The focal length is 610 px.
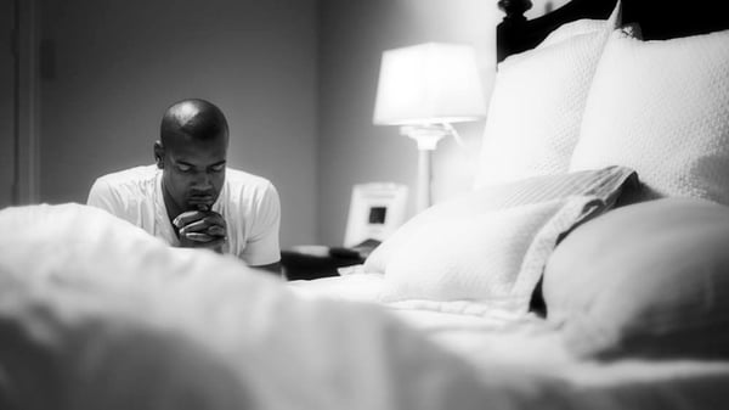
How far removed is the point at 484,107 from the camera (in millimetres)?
1938

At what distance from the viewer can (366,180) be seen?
9.04ft

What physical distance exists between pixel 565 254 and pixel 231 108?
2.21 meters

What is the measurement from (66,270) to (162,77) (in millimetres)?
2277

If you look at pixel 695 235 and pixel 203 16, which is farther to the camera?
pixel 203 16

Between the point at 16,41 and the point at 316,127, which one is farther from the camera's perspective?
the point at 316,127

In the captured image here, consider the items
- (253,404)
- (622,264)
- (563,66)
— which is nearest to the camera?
(253,404)

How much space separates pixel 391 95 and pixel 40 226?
1.44 metres

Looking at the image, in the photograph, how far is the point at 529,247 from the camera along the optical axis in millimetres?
868

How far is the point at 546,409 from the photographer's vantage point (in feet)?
1.69

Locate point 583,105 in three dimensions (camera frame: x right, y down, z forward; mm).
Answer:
(479, -218, 1325)

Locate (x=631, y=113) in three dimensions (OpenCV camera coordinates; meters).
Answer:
(0.48, -0.16, 1.09)

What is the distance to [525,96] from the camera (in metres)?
1.41

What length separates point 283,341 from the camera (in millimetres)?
406

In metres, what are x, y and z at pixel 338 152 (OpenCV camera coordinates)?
(-0.13, -0.25, 2.92)

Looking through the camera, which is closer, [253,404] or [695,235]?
[253,404]

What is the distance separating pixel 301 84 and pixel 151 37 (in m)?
0.75

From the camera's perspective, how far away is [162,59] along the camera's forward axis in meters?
2.54

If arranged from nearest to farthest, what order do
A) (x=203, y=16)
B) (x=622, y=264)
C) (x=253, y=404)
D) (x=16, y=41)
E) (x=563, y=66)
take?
(x=253, y=404) < (x=622, y=264) < (x=563, y=66) < (x=16, y=41) < (x=203, y=16)

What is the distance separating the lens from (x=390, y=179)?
2.63 m

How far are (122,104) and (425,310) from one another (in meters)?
1.96

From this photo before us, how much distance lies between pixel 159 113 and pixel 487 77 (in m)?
1.34

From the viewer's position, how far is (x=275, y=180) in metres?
2.89
